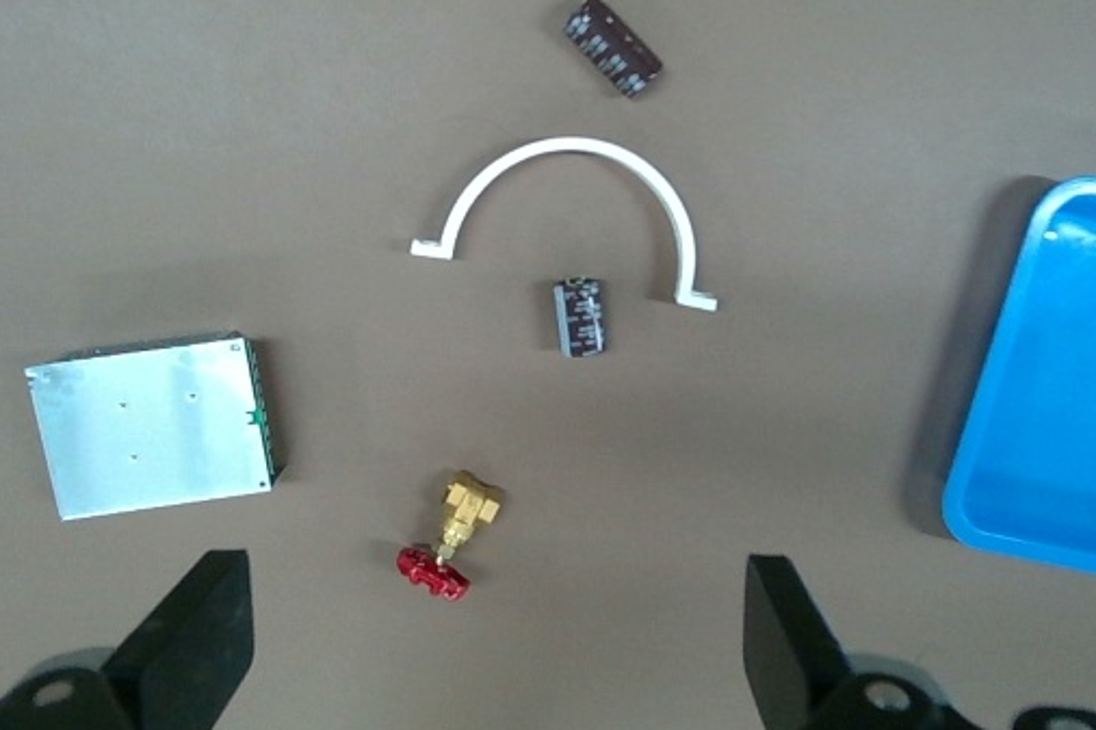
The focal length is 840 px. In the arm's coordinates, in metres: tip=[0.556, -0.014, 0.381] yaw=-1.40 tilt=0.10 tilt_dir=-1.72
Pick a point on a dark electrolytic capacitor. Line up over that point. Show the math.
Dark electrolytic capacitor: at (579, 293)
Going straight down, the gripper lands at: (478, 306)
Offset right in the picture ≈ 0.064 m
Offset up in the picture ≈ 0.010 m
Picture right, in the arm's axes = (cos(yaw), sin(yaw)) = (cos(-1.40), sin(-1.40)) = (0.170, -0.985)
Picture up, in the arm's axes = (-sin(yaw), cos(yaw)) = (0.985, 0.170)
Move = offset right × picture right + offset up × picture up = 0.064 × (0.170, -0.985) + 0.010 × (0.985, 0.170) = (0.021, -0.061) m
Target = tip + move = (0.556, -0.014) + (0.021, -0.061) = (0.577, -0.075) m
Length of the move = √(0.021² + (-0.061)²) = 0.065 m
Lined up before the move (within 0.02 m)? 0.065 ≥ 0.02, so no
